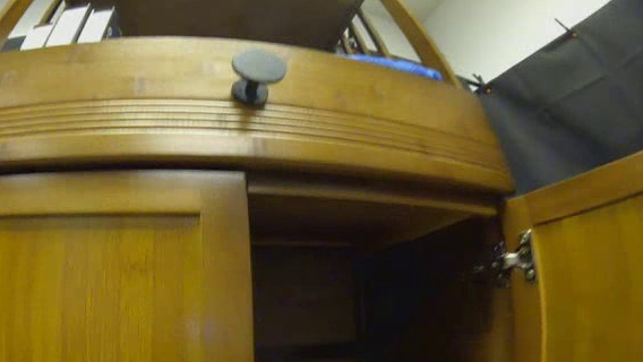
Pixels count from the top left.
The depth of pixel (139, 114) is 23.7 centimeters.
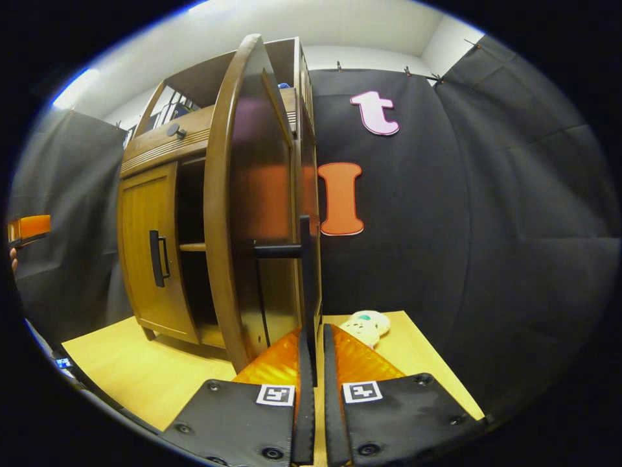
The depth of pixel (173, 263) is 41.6 centimeters.
